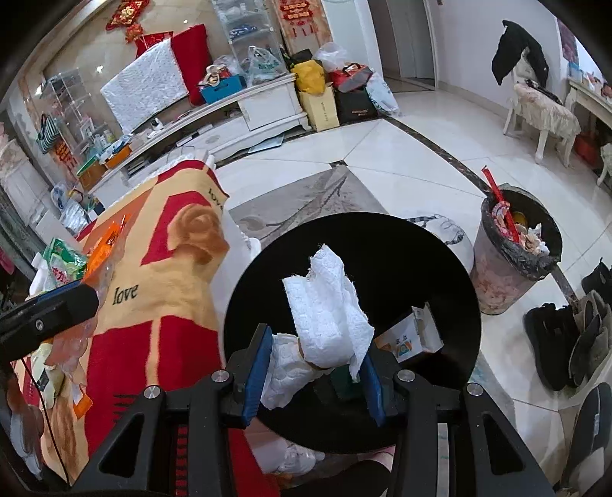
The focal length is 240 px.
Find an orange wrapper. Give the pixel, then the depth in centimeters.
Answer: x=107, y=244, 31.1cm
